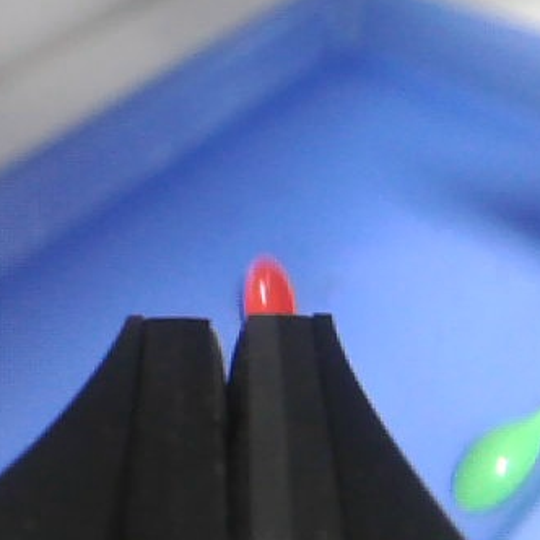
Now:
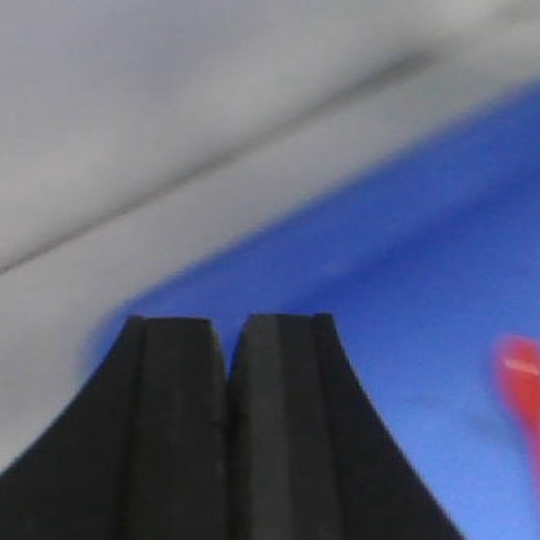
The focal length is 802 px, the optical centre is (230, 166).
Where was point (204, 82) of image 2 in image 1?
out of view
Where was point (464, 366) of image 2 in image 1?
[215, 295]
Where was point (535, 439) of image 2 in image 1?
hidden
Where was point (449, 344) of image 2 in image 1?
[202, 272]
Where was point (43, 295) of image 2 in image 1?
out of view
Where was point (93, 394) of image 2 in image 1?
on the gripper
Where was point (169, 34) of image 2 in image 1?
out of view
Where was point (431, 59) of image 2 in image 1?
out of view
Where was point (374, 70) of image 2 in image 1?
out of view
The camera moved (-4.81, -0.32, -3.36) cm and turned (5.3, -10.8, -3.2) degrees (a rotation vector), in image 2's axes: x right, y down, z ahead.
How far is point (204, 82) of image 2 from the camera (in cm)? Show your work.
Match in image 1: out of view, so can't triangulate
Depth: about 50.6 cm
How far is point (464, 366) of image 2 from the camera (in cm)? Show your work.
Match in image 1: (215, 295)
Lens distortion: small
Corrected for the turn = (215, 295) rotated by (-5.3, 10.8, 3.2) degrees = (359, 378)
Shift in x = 359 - 464 = -105 px
Pixels from centre = 359 - 230 = 129 px
Depth = (focal length * move right - pixels from centre * move ahead) / shift = (802 * (-4.81) - 129 * (-3.36)) / (-105) = (-3857.62 - (-433.44)) / (-105) = -3424.18 / (-105) = 32.6 cm
